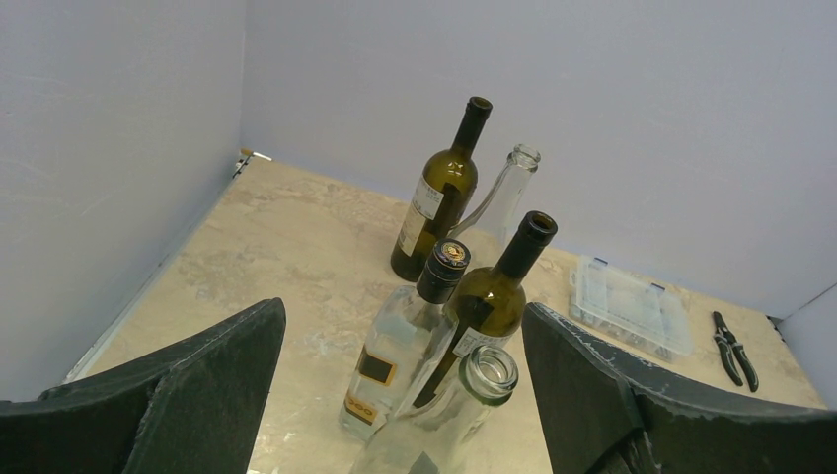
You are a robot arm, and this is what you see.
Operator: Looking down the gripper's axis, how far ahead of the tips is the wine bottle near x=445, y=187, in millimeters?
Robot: Approximately 337 millimeters.
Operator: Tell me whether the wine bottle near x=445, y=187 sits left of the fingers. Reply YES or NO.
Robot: NO
